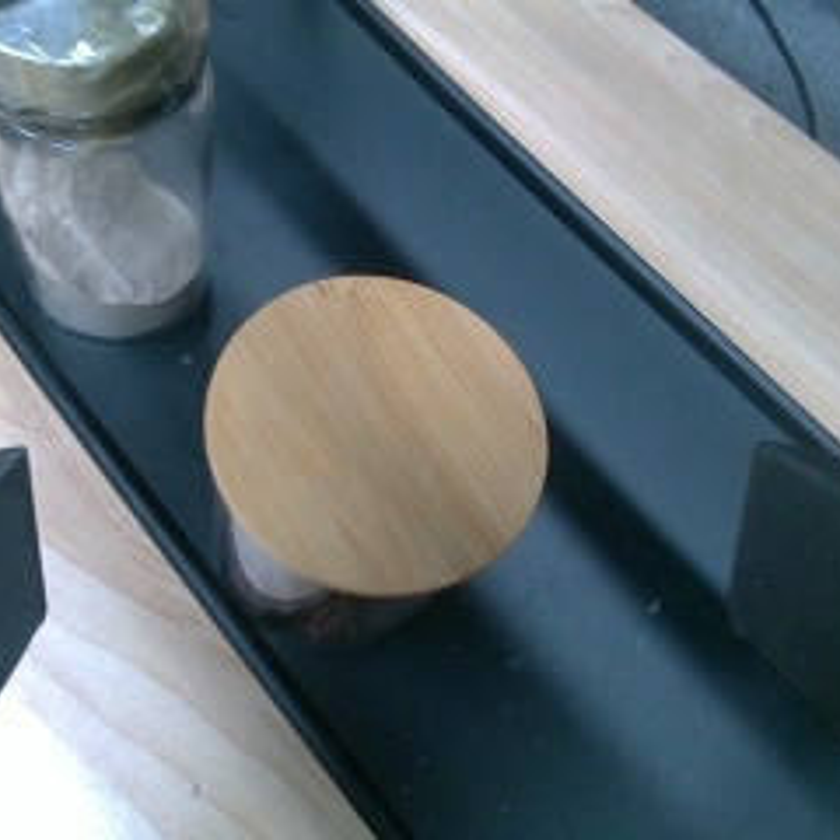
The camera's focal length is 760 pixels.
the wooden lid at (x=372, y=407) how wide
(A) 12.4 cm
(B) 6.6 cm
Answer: (B)
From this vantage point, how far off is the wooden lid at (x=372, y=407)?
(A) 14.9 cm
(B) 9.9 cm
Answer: (A)
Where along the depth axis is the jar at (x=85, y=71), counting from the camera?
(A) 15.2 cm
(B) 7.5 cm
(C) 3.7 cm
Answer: (A)
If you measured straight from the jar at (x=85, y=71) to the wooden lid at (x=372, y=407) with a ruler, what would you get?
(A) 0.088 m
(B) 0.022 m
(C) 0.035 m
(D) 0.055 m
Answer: (A)
